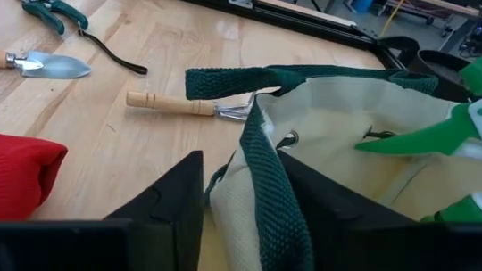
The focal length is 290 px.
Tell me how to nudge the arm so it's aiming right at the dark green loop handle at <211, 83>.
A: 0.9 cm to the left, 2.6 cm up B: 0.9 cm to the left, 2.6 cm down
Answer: A: 0.9 cm to the left, 2.6 cm up
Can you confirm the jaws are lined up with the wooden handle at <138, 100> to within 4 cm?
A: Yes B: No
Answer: B: No
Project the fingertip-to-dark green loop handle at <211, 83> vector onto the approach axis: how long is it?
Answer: 1.7 cm
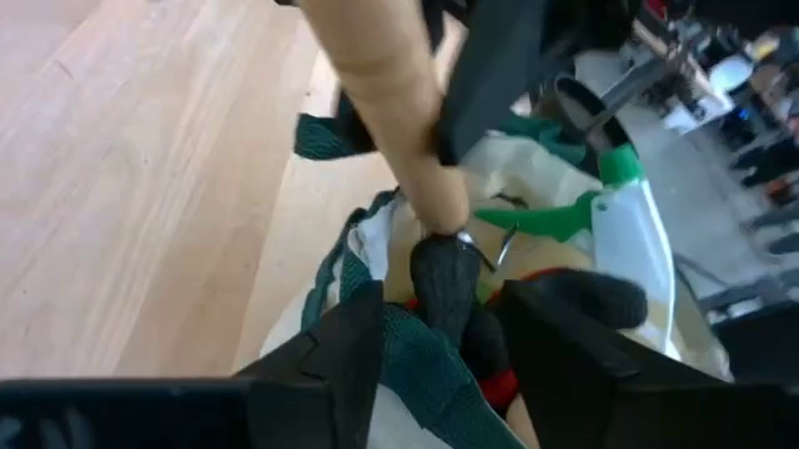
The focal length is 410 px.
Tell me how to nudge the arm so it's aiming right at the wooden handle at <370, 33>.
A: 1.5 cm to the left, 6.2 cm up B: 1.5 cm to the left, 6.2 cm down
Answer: A: 1.5 cm to the left, 6.2 cm up
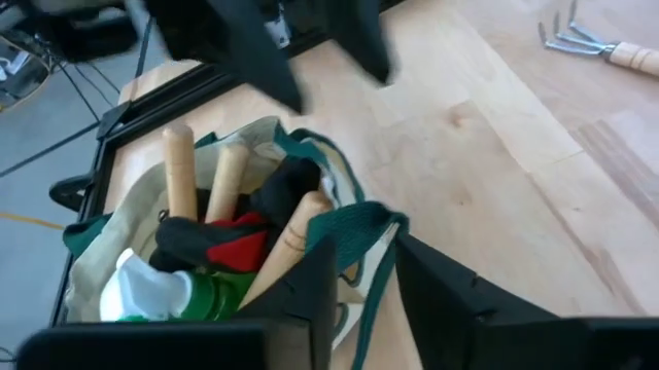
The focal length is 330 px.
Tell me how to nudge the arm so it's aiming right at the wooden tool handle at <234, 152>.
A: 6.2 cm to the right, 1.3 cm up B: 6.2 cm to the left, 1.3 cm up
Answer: B: 6.2 cm to the left, 1.3 cm up
